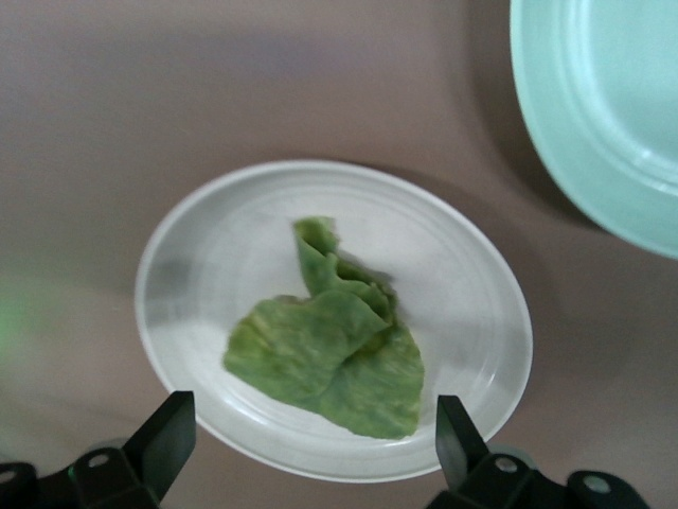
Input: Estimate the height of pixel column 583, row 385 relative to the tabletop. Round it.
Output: about 0 centimetres
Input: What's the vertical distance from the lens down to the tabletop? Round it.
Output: about 17 centimetres
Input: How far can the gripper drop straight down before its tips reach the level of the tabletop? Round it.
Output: about 7 centimetres
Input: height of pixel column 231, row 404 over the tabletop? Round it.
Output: about 2 centimetres
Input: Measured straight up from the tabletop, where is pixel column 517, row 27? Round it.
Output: about 3 centimetres
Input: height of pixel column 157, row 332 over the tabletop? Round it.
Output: about 3 centimetres
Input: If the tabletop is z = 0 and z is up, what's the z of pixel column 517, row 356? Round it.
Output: about 2 centimetres
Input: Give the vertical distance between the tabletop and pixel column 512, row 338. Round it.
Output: about 2 centimetres
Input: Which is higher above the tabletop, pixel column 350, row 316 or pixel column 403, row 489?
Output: pixel column 350, row 316
